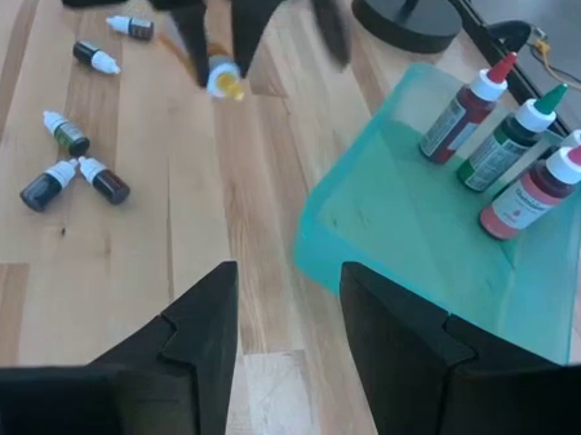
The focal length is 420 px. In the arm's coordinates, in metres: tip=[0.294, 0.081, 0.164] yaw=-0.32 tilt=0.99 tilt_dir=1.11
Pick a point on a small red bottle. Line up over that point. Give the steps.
Small red bottle: pixel (471, 106)
Where the gripper would land: (201, 405)
Offset right in the picture ≈ 0.215 m
Offset up in the picture ≈ 0.243 m
Picture right, in the arm's axes = (cos(yaw), sin(yaw)) = (cos(-0.32), sin(-0.32)) = (0.949, -0.315)
Picture up, in the arm's axes = (-sin(yaw), cos(yaw)) = (0.315, 0.949)
Move = offset right × picture right + offset up × picture up = 0.215 × (0.949, -0.315) + 0.243 × (0.315, 0.949) = (0.281, 0.163) m
Goal = tip + move = (0.294, 0.081) + (0.281, 0.163) = (0.575, 0.244) m
Length of the move = √(0.281² + 0.163²) = 0.325 m
Lined up to begin with (within 0.02 m)? 0.325 ≥ 0.02, so no
